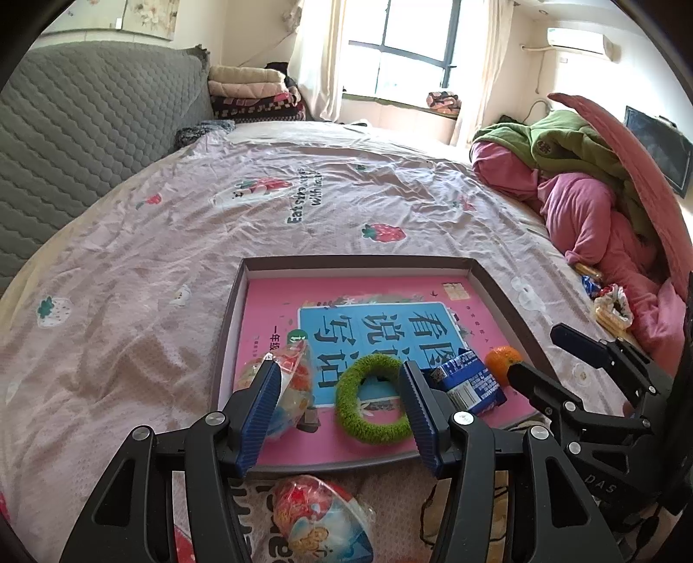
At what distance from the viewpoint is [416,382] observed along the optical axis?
0.100m

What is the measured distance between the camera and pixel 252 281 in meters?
0.300

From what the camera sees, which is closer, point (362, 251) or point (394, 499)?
point (394, 499)

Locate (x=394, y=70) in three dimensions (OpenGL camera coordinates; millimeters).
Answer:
(636, 2783, -2357)

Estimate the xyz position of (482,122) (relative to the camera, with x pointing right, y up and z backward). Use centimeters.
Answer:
(148.4, 185.6, -210.4)

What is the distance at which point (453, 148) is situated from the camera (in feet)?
4.269

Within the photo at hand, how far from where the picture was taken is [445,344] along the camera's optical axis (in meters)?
0.257

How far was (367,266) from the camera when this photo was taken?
322 mm

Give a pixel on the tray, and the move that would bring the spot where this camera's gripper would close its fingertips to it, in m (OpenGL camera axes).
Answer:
[359, 261], offset (0.020, 0.077, -0.187)

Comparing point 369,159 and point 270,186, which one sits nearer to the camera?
point 270,186

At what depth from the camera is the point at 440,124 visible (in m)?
2.351

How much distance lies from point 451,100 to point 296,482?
3223 millimetres

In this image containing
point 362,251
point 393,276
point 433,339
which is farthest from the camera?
point 362,251

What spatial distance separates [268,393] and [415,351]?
177 mm

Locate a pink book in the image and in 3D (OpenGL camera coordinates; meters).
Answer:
(381, 295), at (0.044, 0.002, -0.305)

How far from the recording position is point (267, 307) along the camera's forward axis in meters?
0.275

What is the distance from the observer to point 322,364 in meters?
0.231

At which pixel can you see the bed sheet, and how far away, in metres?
[173,225], 0.359 metres

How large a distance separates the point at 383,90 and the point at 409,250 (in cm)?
329.6

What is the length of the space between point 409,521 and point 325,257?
0.276m
